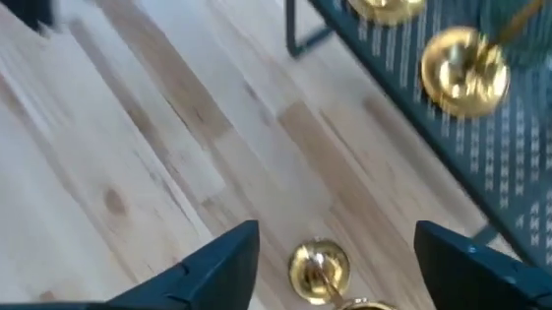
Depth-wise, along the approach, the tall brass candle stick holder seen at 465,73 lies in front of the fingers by 0.140 m.
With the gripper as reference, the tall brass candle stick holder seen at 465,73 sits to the right.
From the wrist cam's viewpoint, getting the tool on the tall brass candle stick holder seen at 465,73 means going up.
